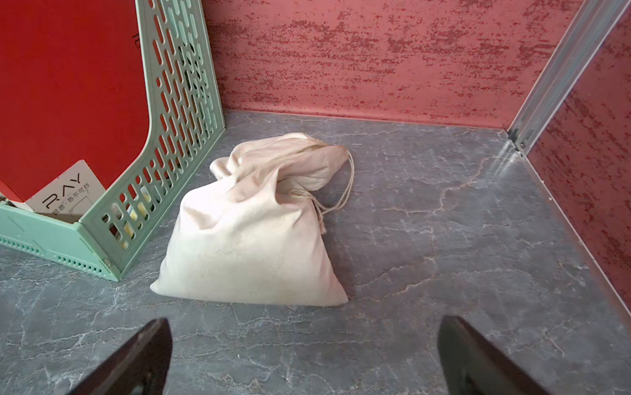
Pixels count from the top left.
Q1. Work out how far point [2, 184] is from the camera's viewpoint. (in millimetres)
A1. It's about 219 millimetres away.

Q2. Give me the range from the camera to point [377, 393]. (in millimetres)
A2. 258 millimetres from the camera.

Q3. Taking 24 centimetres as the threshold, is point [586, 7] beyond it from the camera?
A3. yes

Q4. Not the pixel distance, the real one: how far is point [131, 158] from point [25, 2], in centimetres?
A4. ~15.7 centimetres

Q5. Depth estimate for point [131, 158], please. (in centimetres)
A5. I'd estimate 32.2 centimetres.

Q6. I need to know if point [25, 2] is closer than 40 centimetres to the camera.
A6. yes

